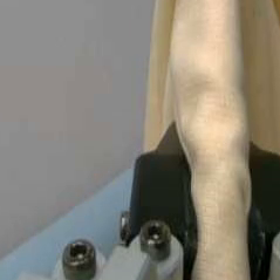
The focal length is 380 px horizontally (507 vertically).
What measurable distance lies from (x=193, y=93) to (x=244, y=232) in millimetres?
38

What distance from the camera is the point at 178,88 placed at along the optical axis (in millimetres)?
130

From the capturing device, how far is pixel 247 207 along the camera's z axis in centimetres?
10.9

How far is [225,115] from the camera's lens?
117 millimetres

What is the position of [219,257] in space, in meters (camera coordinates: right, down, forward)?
(0.022, 0.024, 0.101)

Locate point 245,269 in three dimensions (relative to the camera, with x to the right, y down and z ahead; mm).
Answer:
(29, 27, 101)

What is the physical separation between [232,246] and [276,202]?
0.02m

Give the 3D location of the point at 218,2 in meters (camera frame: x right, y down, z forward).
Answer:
(0.027, -0.036, 0.130)

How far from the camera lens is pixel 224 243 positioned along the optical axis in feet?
0.34

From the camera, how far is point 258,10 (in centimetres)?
15.8

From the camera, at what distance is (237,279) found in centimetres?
9.9

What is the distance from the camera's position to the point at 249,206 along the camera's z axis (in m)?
0.11

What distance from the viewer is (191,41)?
0.13 m

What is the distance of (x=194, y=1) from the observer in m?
0.13
